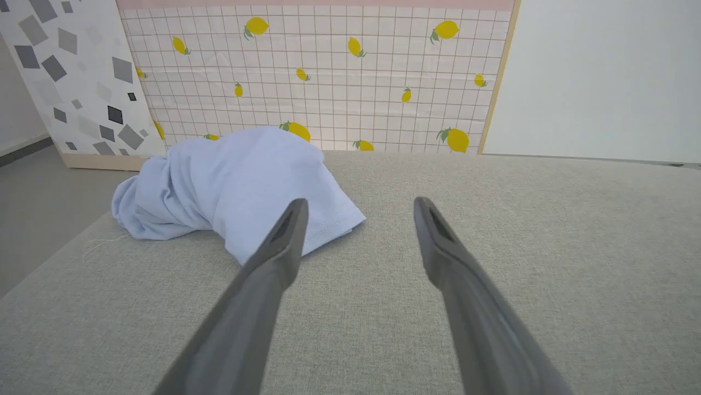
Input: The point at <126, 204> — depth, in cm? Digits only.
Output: 29.8
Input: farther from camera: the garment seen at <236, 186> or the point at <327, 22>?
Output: point at <327, 22>
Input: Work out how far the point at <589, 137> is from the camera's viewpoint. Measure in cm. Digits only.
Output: 112.5
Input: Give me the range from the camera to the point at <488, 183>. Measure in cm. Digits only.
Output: 38.6
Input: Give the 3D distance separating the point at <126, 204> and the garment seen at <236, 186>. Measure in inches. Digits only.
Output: 5.8
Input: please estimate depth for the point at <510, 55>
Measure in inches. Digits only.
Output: 38.7
